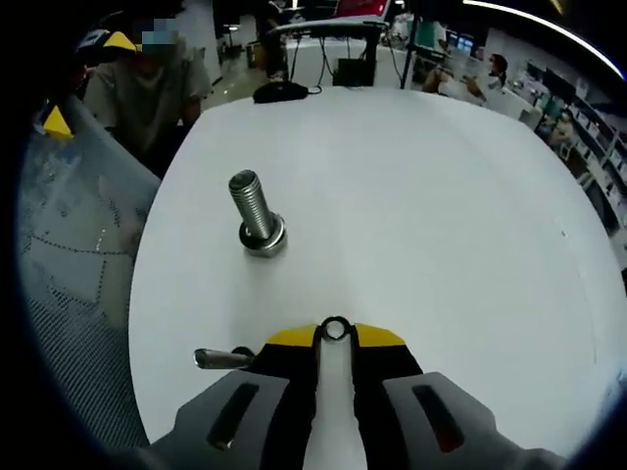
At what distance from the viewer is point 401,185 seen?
0.222 metres

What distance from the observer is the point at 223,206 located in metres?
0.199

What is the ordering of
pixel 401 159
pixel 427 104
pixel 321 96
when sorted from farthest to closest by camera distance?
1. pixel 427 104
2. pixel 321 96
3. pixel 401 159

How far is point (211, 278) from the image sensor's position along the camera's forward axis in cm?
15.4

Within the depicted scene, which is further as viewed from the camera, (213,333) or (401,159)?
(401,159)

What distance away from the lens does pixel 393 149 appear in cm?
26.5

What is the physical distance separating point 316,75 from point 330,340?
2.301m

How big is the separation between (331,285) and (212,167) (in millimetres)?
218

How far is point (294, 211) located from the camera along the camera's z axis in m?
0.197

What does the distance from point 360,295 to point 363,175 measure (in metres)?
0.138

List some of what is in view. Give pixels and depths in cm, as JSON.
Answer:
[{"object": "washer", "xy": [335, 329], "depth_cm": 13.5}, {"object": "table", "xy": [441, 215], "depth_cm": 20.0}]

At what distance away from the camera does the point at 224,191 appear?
211 mm

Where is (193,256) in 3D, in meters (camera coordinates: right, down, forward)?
(-0.126, 0.021, 0.165)

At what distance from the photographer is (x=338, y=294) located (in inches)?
6.02

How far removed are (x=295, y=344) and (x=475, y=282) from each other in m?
0.173

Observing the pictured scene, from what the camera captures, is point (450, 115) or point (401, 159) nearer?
point (401, 159)

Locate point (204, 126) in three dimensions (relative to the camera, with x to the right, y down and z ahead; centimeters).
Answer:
(-24.2, -21.2, 31.6)

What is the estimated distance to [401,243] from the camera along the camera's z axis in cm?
17.9
